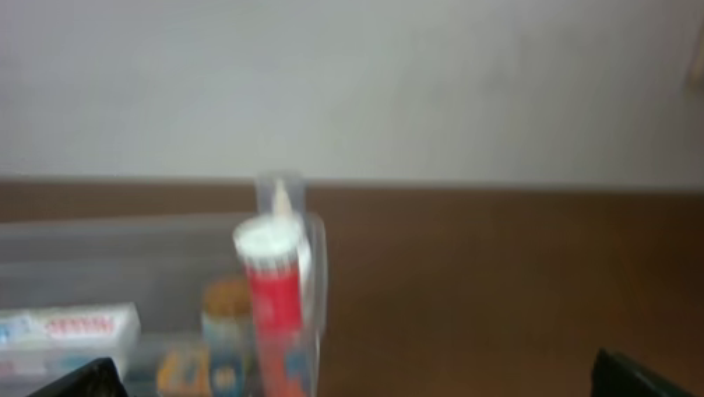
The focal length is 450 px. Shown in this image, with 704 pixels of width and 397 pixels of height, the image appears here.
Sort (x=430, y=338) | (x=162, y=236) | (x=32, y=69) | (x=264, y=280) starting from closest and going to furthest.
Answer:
(x=264, y=280) < (x=162, y=236) < (x=430, y=338) < (x=32, y=69)

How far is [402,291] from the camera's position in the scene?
1.332ft

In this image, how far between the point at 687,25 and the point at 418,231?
37.3 centimetres

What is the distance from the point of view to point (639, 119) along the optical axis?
562 millimetres

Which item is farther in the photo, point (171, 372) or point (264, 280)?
point (171, 372)

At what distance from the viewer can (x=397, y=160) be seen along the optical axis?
616 mm

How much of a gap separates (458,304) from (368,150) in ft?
0.923

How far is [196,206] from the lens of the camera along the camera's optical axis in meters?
0.572

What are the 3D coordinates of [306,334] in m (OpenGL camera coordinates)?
(-0.024, -0.071, -0.233)

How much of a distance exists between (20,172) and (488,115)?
2.282ft

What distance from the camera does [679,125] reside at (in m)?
0.561

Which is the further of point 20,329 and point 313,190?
point 313,190

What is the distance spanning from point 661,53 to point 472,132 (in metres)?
0.221

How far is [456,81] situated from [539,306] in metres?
0.296

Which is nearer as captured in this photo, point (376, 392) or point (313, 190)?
point (376, 392)

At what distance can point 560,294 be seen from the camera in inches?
15.71

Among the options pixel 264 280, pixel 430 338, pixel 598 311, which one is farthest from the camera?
pixel 598 311

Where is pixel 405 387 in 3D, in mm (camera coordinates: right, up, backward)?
(37, -131, -310)

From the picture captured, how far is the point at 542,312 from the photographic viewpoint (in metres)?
0.378

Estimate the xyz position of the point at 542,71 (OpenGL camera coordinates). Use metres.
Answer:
(0.226, 0.150, -0.549)

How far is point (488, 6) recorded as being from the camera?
1.715 ft

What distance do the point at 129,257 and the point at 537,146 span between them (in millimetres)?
491

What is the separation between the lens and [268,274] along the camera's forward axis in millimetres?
223
